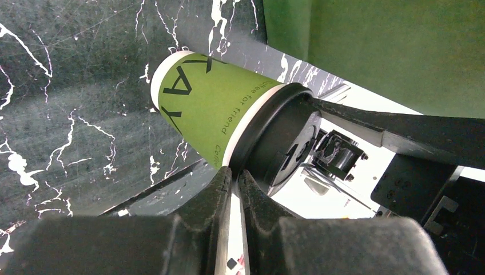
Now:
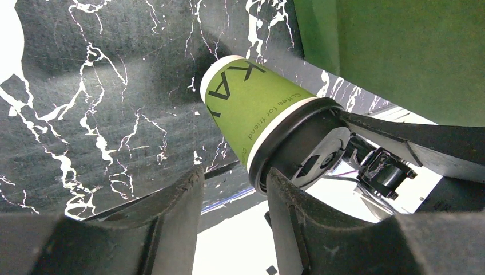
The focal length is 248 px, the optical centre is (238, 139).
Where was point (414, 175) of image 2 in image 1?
[366, 156]
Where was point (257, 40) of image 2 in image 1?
[220, 19]
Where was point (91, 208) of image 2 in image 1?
[10, 253]
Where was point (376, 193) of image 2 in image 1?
[331, 175]
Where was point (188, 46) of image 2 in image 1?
[139, 22]
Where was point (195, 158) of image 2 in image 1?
[152, 165]
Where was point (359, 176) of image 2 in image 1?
[314, 161]
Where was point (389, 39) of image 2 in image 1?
[374, 19]
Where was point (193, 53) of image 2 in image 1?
[146, 32]
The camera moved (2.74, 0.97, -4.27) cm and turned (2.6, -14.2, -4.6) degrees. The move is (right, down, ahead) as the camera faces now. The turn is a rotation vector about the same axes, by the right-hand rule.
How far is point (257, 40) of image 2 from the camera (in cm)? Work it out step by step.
In image 1: (220, 19)
Lens distortion: small
Corrected for the turn = (220, 19) rotated by (-2.6, 14.2, 4.6) degrees = (291, 32)
Parallax in x = 291 - 257 = 34 px
Pixels from centre = 291 - 238 = 53 px
Depth = (focal length * move right - pixels from centre * move ahead) / parallax = (248 * 2.74 - 53 * (-4.27)) / 34 = (679.52 - (-226.31)) / 34 = 905.83 / 34 = 26.6 cm
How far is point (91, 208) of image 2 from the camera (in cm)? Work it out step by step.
In image 1: (10, 253)
Lens distortion: small
Corrected for the turn = (10, 253) rotated by (-2.6, 14.2, 4.6) degrees = (94, 233)
Parallax in y = 233 - 208 = 25 px
Pixels from centre = 233 - 139 = 94 px
Depth = (focal length * move down - pixels from centre * move ahead) / parallax = (248 * 0.97 - 94 * (-4.27)) / 25 = (240.56 - (-401.38)) / 25 = 641.94 / 25 = 25.7 cm
